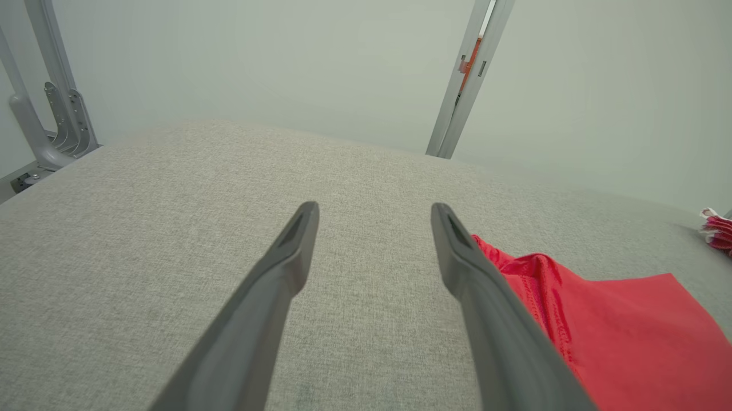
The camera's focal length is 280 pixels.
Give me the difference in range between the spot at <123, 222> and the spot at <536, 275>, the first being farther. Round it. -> 3 cm.
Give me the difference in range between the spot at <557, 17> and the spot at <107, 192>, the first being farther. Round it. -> 33 cm.
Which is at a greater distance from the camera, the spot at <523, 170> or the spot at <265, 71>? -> The spot at <523, 170>.
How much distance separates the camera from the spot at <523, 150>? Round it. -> 75 cm.
